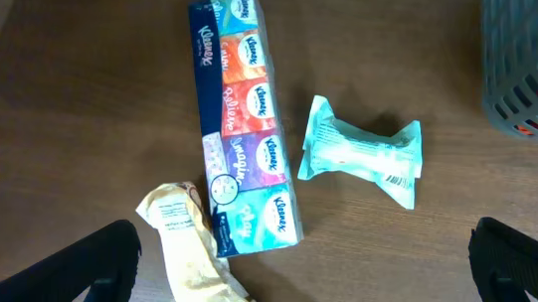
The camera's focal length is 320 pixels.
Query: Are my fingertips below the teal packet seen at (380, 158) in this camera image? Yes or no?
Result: Yes.
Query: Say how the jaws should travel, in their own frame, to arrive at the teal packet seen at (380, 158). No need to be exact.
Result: Using the gripper's own axes, the move from the fingertips to the teal packet seen at (380, 158) is 60 millimeters right, 84 millimeters down and 177 millimeters forward.
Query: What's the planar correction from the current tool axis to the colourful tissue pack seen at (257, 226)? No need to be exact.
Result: To center the colourful tissue pack seen at (257, 226) on the tool axis, the gripper moves 49 millimeters left and 129 millimeters down.
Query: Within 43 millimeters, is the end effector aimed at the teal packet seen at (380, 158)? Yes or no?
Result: no
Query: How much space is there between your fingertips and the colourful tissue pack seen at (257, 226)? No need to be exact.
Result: The distance separating the colourful tissue pack seen at (257, 226) from the fingertips is 196 millimeters.
